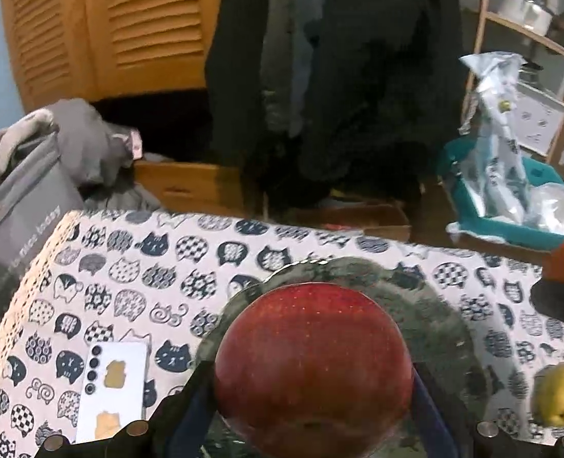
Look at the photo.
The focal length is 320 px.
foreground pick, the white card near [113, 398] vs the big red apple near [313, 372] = The big red apple
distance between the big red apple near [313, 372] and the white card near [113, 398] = 26.9 centimeters
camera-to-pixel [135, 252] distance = 37.5 centimeters
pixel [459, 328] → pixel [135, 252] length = 37.9 centimeters
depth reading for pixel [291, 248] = 36.4 centimeters
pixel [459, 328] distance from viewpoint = 24.0 centimeters
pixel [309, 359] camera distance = 8.0 centimeters
